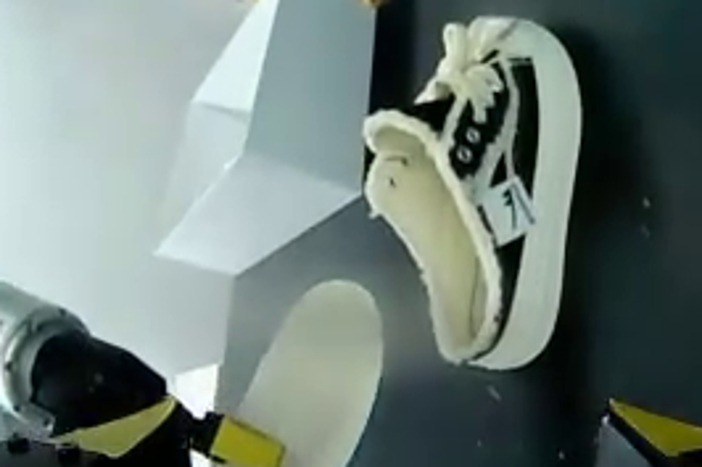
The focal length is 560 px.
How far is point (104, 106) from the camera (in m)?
1.647
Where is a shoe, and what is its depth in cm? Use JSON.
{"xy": [473, 167], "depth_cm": 32.7}
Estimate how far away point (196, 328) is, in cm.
164.0
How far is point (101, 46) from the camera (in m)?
1.686
